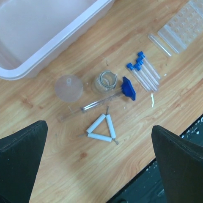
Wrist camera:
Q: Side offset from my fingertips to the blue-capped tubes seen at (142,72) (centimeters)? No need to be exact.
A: 10 centimeters right.
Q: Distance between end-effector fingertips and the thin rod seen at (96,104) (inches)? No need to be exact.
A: Around 11 inches.
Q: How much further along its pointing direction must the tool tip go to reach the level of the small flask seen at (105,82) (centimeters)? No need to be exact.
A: Around 17 centimeters.
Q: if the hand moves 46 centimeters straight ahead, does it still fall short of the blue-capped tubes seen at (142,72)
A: Nope.
